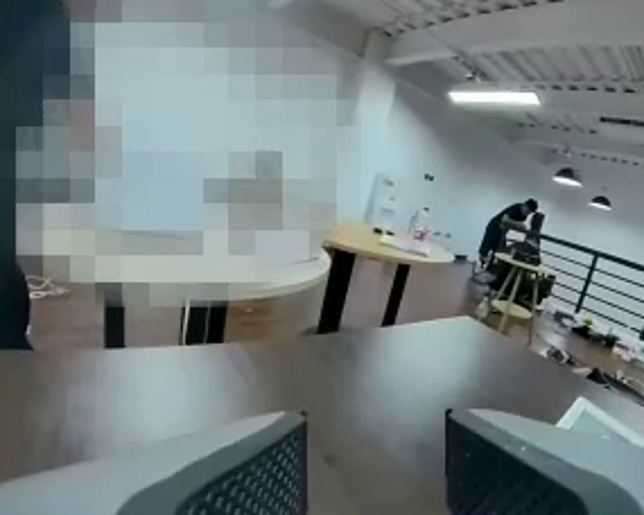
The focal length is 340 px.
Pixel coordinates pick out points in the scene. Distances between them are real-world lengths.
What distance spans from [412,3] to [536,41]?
131.0 centimetres

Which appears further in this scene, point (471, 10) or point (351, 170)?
point (351, 170)

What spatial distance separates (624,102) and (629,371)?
3.005m

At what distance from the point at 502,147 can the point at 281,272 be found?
508.4 centimetres

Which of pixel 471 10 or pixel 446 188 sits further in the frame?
pixel 446 188

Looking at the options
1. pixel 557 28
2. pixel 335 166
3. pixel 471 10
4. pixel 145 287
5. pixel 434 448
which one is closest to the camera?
pixel 434 448

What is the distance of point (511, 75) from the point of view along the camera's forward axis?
3.721 meters

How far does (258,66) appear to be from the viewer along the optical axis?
10.854 feet

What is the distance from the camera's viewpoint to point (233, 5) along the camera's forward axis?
2.940m

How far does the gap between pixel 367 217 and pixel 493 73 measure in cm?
260.7

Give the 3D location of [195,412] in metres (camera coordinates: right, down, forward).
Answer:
(-0.141, 0.169, 0.356)

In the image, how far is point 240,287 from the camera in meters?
0.741

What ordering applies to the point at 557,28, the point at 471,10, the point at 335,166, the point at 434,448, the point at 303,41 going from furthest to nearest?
the point at 335,166, the point at 303,41, the point at 471,10, the point at 557,28, the point at 434,448

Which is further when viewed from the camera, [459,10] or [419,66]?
[419,66]

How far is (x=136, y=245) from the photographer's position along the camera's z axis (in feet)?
2.751

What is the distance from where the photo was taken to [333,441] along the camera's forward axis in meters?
0.355

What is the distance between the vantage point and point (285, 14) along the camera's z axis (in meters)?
3.194

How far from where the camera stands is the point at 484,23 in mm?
2564

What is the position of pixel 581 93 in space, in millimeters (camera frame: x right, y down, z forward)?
(3150, -2052, 3259)

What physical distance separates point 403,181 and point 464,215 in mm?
1251

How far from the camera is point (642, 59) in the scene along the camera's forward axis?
2102 mm

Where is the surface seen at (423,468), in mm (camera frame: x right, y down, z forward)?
(104, 231, 329)

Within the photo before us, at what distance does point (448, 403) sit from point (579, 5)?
3.101 metres
